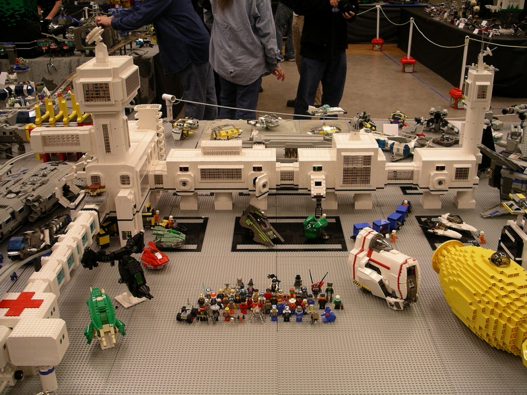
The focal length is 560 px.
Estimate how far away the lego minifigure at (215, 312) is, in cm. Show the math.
Edges: (213, 304), (218, 320)
Real span ~ 4.4 cm
Span in pixels = sqrt((218 - 213)**2 + (320 - 304)**2) = 17 px
Distance = focal length * real span / span in pixels = 560 * 4.4 / 17 = 144.9 cm
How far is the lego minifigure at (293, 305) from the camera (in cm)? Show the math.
Edges: (291, 297), (293, 314)
Real span ~ 4.4 cm
Span in pixels = sqrt((293 - 291)**2 + (314 - 297)**2) = 17 px
Distance = focal length * real span / span in pixels = 560 * 4.4 / 17 = 144.9 cm
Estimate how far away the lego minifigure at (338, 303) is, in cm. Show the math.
Edges: (336, 294), (339, 309)
Real span ~ 4.0 cm
Span in pixels = sqrt((339 - 336)**2 + (309 - 294)**2) = 15 px
Distance = focal length * real span / span in pixels = 560 * 4.0 / 15 = 149.3 cm
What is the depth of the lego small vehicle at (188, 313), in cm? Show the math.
Edges: (176, 314), (197, 314)
Real span ~ 5.3 cm
Span in pixels = 197 - 176 = 21 px
Distance = focal length * real span / span in pixels = 560 * 5.3 / 21 = 141.3 cm
